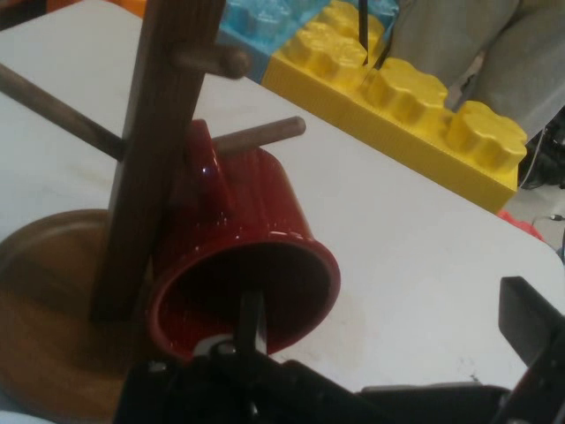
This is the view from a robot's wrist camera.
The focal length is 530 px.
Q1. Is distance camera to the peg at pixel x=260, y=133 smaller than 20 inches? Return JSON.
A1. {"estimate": true}

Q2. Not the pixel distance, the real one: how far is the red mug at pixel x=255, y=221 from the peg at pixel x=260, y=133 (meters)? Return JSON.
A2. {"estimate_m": 0.041}

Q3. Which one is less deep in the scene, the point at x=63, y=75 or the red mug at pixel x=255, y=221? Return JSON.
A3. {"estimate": "red mug at pixel x=255, y=221"}

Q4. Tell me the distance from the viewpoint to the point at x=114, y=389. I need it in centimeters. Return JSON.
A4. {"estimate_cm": 29.5}

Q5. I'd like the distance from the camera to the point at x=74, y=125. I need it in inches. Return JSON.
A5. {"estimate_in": 9.1}

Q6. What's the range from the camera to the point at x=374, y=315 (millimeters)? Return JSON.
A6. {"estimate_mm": 420}

